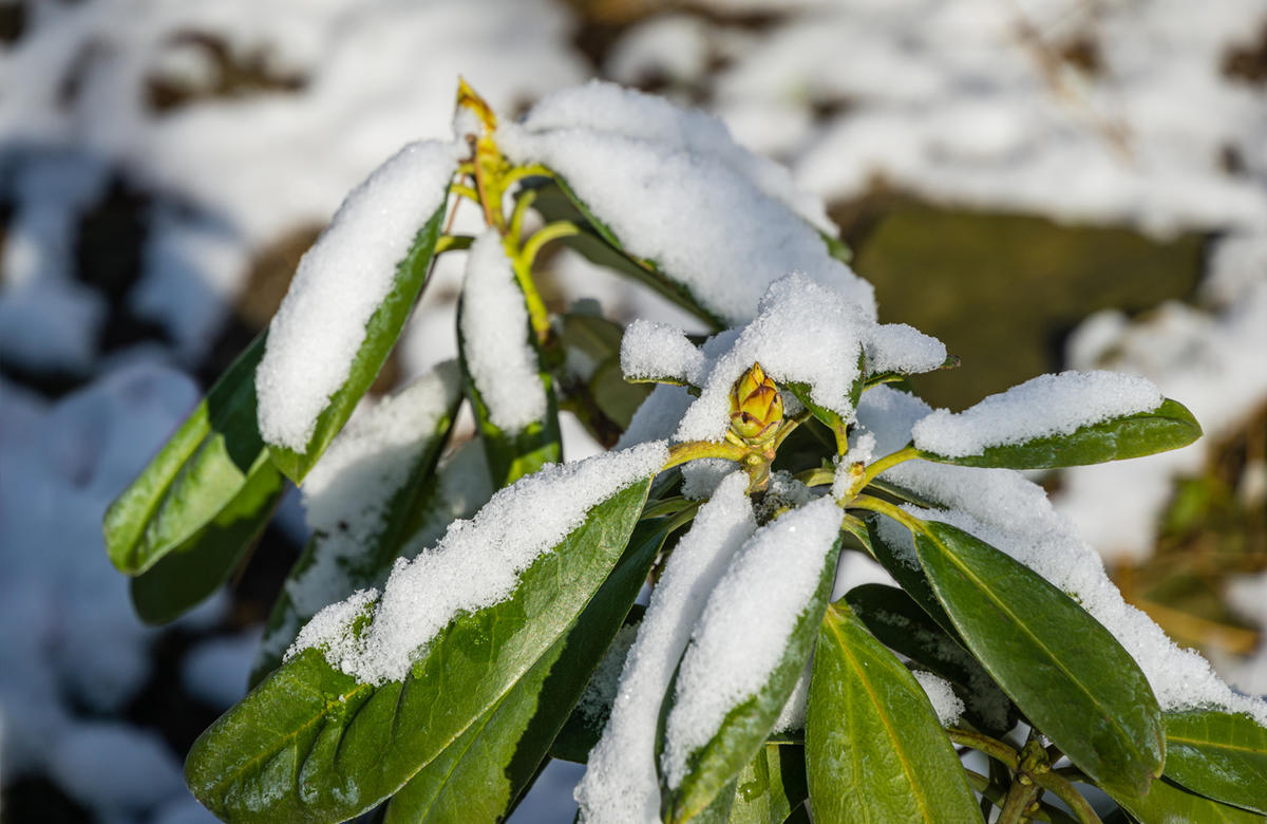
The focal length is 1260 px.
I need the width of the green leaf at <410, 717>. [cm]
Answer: 3.7 cm
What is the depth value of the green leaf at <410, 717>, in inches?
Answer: 11.2 in
